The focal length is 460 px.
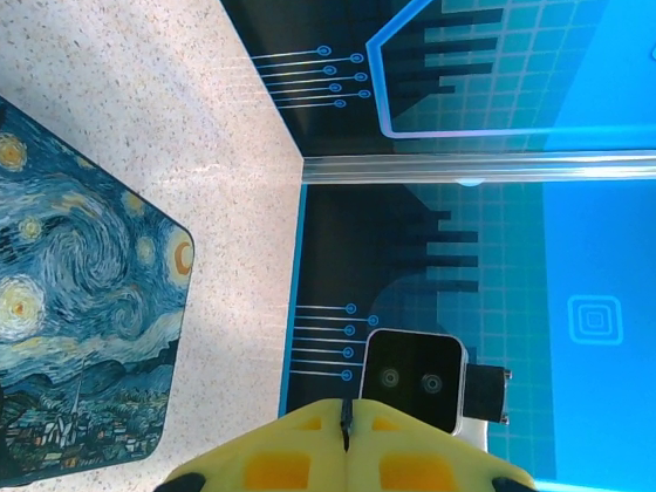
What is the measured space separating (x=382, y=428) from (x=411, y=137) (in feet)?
2.361

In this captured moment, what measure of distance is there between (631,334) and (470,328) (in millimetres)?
239

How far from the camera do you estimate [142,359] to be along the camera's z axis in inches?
9.25

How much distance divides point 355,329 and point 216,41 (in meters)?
0.481

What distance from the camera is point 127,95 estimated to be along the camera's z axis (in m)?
0.339

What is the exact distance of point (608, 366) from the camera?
26.13 inches

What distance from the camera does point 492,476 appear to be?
0.061m

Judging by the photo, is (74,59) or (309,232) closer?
(74,59)

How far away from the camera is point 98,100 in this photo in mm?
311

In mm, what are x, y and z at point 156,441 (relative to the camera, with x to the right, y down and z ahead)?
(-94, 107, 247)

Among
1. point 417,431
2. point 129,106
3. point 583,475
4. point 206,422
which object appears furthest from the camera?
point 583,475

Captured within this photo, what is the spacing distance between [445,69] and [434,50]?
39 mm

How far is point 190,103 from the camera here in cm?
42.8

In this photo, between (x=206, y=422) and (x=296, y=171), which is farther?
(x=296, y=171)

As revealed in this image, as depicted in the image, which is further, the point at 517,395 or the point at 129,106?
the point at 517,395

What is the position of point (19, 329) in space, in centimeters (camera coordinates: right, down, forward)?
(-11.1, 3.0, 16.5)

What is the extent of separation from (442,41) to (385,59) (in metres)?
0.074

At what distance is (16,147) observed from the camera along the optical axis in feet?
0.537

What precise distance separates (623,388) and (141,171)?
2.310ft

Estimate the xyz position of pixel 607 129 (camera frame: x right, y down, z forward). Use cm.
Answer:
(42.6, -17.8, 68.2)

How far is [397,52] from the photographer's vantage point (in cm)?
57.2

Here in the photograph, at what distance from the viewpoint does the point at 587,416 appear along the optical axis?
0.649 metres

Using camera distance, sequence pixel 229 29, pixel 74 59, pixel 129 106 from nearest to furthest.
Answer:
pixel 74 59 < pixel 129 106 < pixel 229 29
